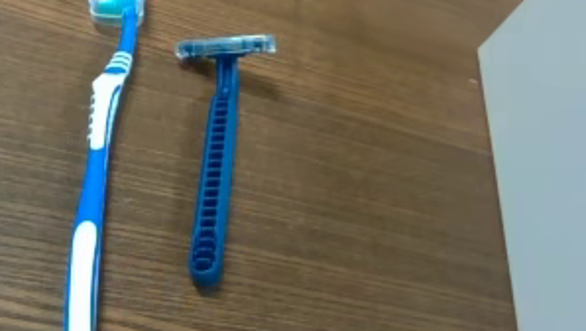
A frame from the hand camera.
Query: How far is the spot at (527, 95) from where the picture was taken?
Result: 321mm
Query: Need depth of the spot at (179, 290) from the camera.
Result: 221mm
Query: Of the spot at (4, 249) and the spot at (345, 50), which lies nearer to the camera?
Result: the spot at (4, 249)
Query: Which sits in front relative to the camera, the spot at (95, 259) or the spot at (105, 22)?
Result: the spot at (95, 259)
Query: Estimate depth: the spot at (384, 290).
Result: 258mm
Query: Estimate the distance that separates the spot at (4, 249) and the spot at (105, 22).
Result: 119mm
